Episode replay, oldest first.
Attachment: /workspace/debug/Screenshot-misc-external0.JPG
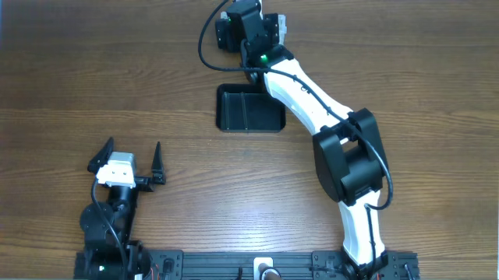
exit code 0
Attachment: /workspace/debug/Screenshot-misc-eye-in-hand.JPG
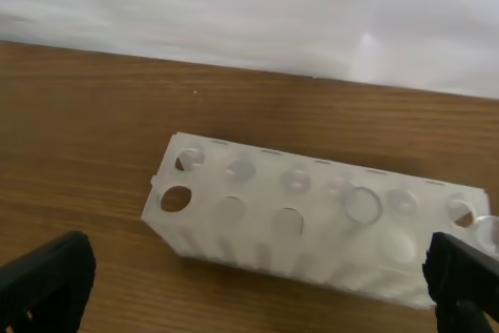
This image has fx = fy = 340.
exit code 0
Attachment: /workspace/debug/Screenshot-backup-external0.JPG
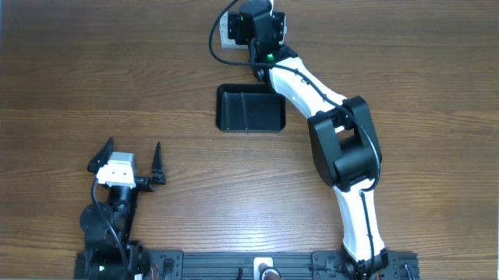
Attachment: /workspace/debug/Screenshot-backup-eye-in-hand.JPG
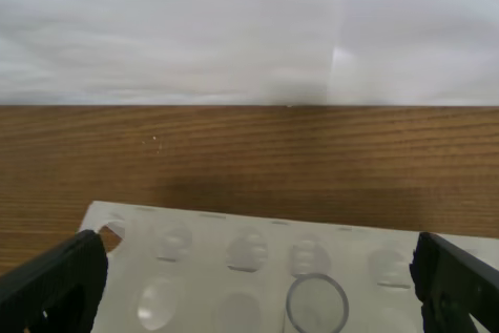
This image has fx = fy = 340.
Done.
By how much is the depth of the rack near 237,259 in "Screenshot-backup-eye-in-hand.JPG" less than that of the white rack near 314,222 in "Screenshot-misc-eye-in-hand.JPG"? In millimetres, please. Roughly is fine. 38 millimetres
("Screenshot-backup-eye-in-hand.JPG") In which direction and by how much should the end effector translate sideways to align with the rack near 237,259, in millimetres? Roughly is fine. left 11 millimetres
